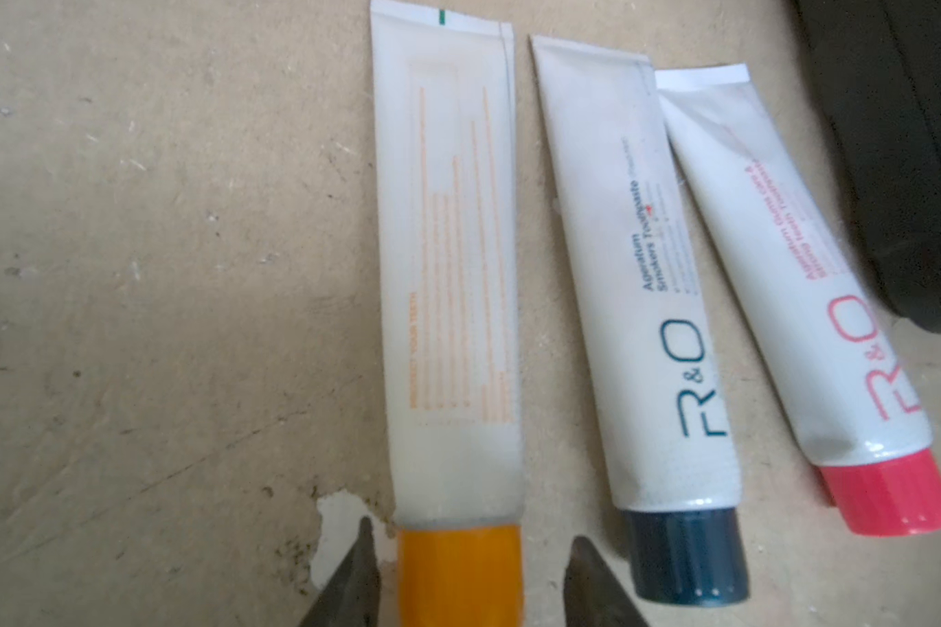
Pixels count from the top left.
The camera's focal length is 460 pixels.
Reading the image from right to left, which do you come to first, the orange cap @ (461,568) or the white toothpaste tube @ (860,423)?
(A) the orange cap
(B) the white toothpaste tube
=> B
Counting pixel columns from the left edge, does the orange cap @ (461,568) sit in a lower-numbered column than the white toothpaste tube?
(A) no
(B) yes
=> B
If the items were numbered upward starting from the bottom of the picture, which of the orange cap @ (461,568) or the white toothpaste tube gets the smaller number?
(A) the orange cap
(B) the white toothpaste tube
=> A
If the photo is rotated 90 degrees clockwise, which ends up farther right: the orange cap @ (461,568) or the white toothpaste tube?
(A) the orange cap
(B) the white toothpaste tube
=> B
